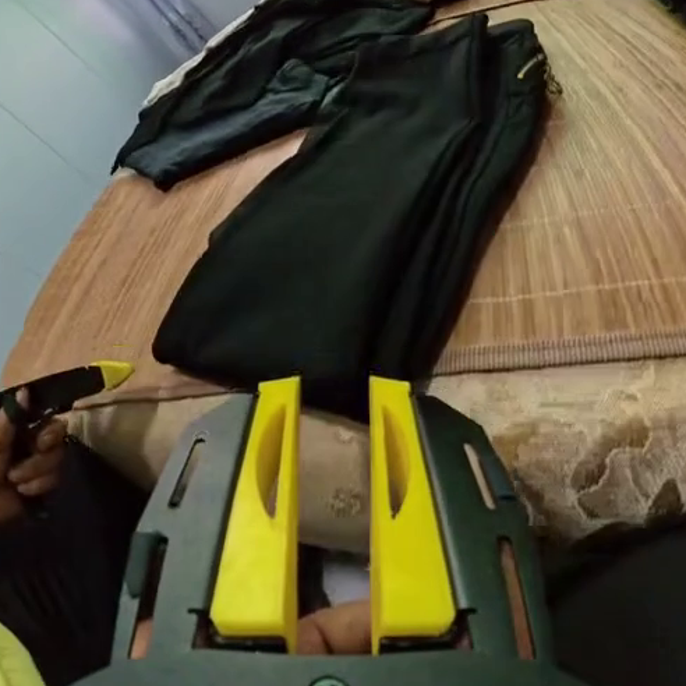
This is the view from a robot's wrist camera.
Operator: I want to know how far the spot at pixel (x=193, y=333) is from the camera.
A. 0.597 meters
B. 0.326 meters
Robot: B
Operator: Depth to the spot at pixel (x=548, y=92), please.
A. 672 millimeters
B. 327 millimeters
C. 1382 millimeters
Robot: B
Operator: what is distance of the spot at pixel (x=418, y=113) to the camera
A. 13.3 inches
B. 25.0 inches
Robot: A
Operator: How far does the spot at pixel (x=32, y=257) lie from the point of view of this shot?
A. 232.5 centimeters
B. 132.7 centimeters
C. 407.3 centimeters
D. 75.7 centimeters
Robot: B
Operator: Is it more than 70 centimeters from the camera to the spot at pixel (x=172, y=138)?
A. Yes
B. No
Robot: A
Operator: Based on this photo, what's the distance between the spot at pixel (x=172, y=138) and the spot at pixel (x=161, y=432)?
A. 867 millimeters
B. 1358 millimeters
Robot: A
